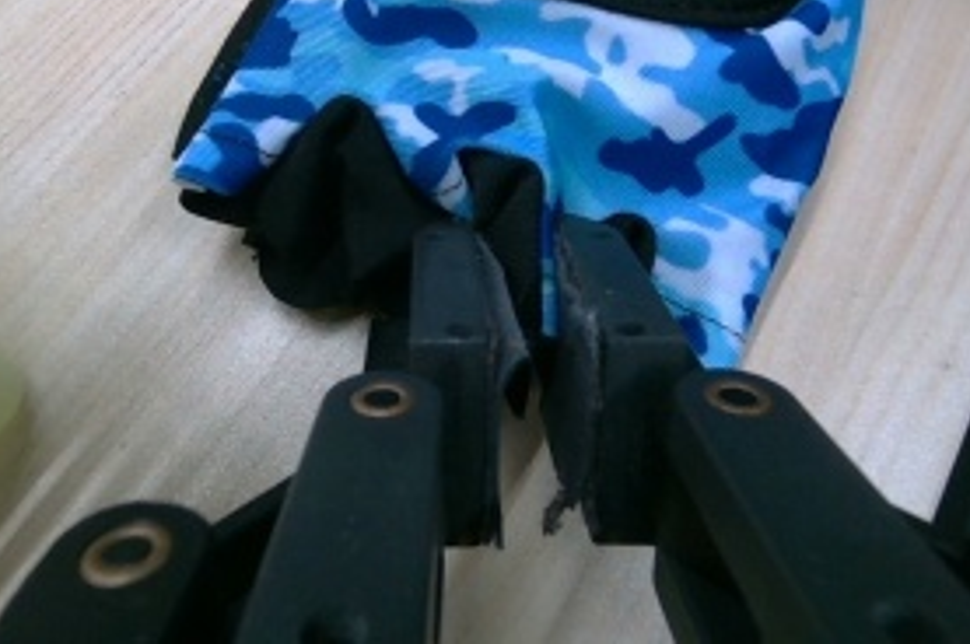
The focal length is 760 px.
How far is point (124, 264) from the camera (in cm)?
11.7
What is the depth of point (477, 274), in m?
0.081
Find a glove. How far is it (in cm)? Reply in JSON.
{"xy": [541, 40], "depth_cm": 9.3}
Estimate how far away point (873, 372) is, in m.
0.109
